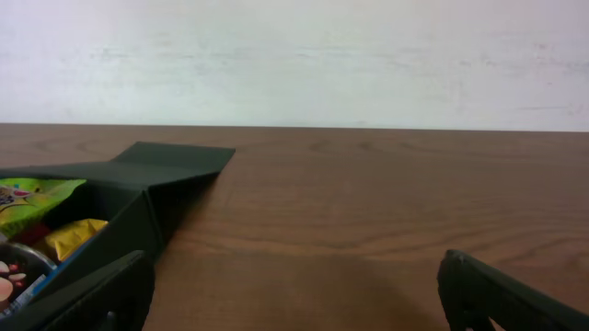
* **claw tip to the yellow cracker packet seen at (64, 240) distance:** 24.2 cm
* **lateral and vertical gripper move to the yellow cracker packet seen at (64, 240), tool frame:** 18.9 cm left, then 8.8 cm down
